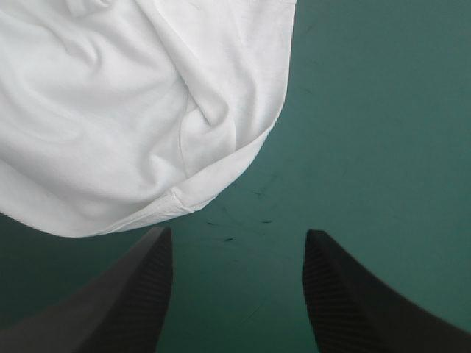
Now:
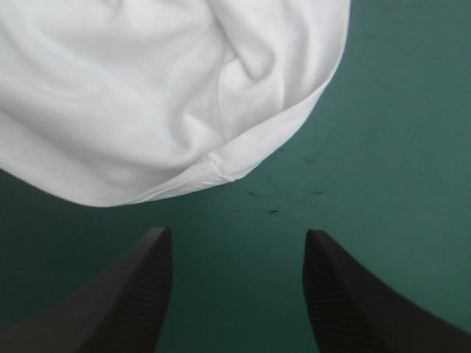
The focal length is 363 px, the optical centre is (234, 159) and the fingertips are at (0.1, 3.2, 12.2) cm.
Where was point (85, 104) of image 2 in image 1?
[65, 147]
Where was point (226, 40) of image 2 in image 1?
[188, 93]
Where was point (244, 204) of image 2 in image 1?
[203, 233]
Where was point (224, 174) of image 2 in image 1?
[184, 206]
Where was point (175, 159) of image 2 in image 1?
[142, 194]
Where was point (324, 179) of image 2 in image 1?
[271, 209]
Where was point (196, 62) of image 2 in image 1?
[162, 111]
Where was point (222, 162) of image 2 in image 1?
[183, 196]
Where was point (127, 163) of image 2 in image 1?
[100, 198]
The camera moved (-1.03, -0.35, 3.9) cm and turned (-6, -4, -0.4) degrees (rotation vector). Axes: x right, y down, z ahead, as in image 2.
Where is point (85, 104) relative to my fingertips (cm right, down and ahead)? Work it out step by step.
Match in image 1: (65, 147)
Lens distortion: small
Without the rotation = (65, 147) rotated by (6, 4, 0.4) degrees = (94, 109)
Shift in x = 94 - 85 = 9 px, too small to triangulate
Depth by eye ≈ 20.1 cm
Right of the camera = (x - centre x) · depth / focal length = (85 - 234) · 20.1 / 363 = -8.3 cm
Down from the camera = (y - centre y) · depth / focal length = (104 - 159) · 20.1 / 363 = -3.0 cm
Offset = (right, down, depth) - fingertips = (-8.3, -3.0, 20.1) - (0.1, 3.2, 12.2) = (-8.4, -6.2, 7.9) cm
Is that point where the fingertips would close? no
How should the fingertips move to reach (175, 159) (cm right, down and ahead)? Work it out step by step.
Match in image 1: (142, 194)
Lens distortion: small
Without the rotation = (142, 194) rotated by (6, 4, 0.4) degrees = (169, 155)
Shift in x = 169 - 175 = -6 px, too small to triangulate
Depth by eye ≈ 21.2 cm
Right of the camera = (x - centre x) · depth / focal length = (175 - 234) · 21.2 / 363 = -3.4 cm
Down from the camera = (y - centre y) · depth / focal length = (159 - 159) · 21.2 / 363 = 0.0 cm
Offset = (right, down, depth) - fingertips = (-3.4, 0.0, 21.2) - (0.1, 3.2, 12.2) = (-3.5, -3.2, 9.0) cm
Is that point where the fingertips would close? no
